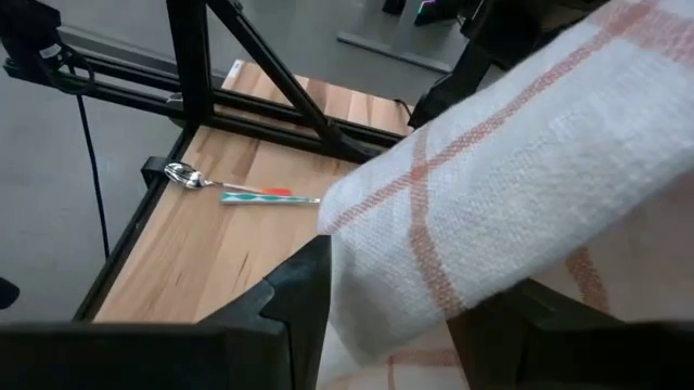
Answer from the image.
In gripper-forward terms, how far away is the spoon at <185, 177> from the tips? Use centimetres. 35.3
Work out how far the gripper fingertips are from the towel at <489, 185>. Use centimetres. 4.3
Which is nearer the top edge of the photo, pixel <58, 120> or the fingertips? pixel <58, 120>
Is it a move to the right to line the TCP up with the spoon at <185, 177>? no
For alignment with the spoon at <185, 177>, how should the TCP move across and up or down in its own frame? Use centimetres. 22.7 left, 9.1 down
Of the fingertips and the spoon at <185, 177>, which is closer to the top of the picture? the spoon at <185, 177>
